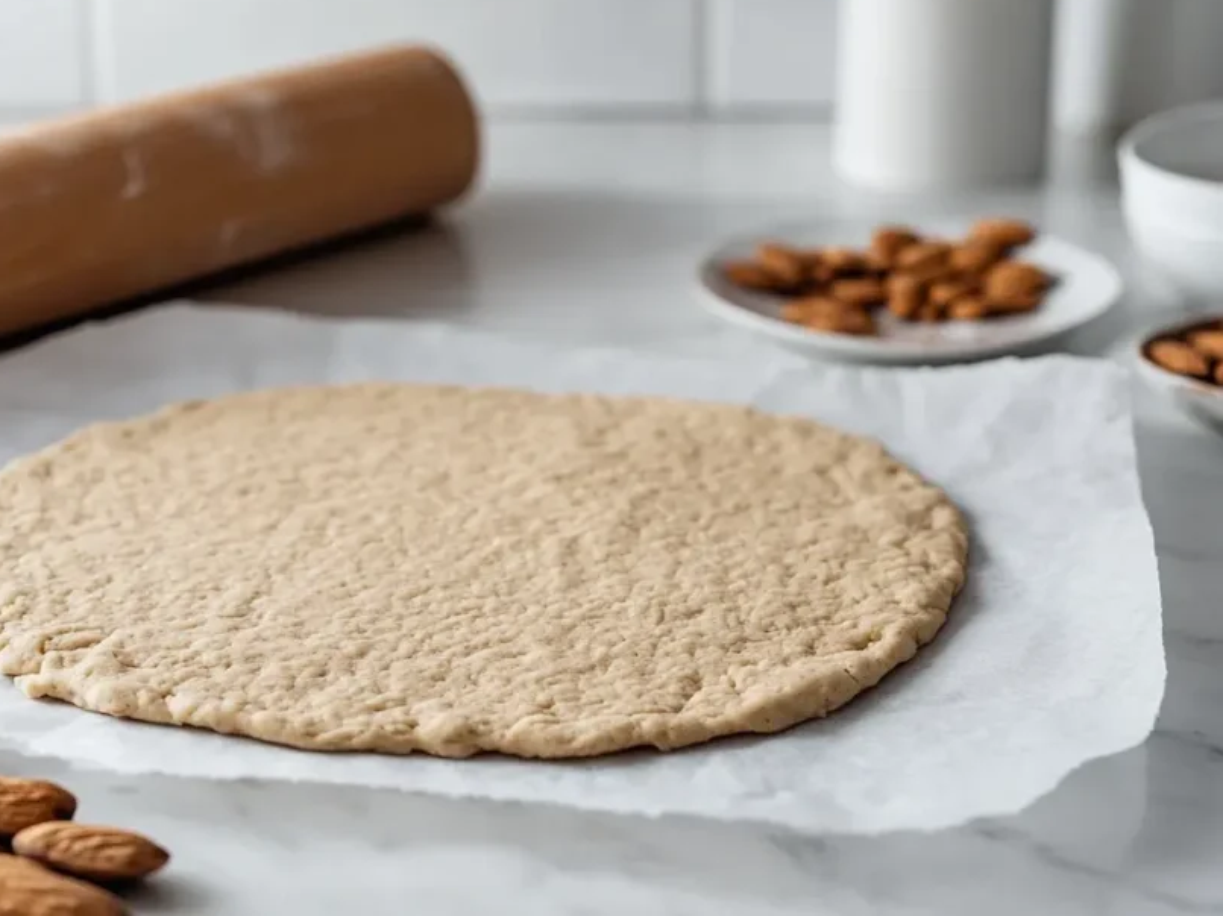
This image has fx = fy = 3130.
closest to cam between the surface at (x=76, y=596) and the white ceramic plate at pixel (x=917, y=338)?
A) the white ceramic plate at pixel (x=917, y=338)
B) the surface at (x=76, y=596)

B) the surface at (x=76, y=596)

Could you check which is nearer to the camera, the surface at (x=434, y=555) or the white ceramic planter at pixel (x=944, y=70)?
A) the surface at (x=434, y=555)
B) the white ceramic planter at pixel (x=944, y=70)

A) the surface at (x=434, y=555)

Tell me the distance between the camera and the plate of almonds at pixel (x=908, y=288).
A) 96.6 cm
B) 47.1 cm
C) 67.4 cm
D) 138.3 cm

A) 96.6 cm

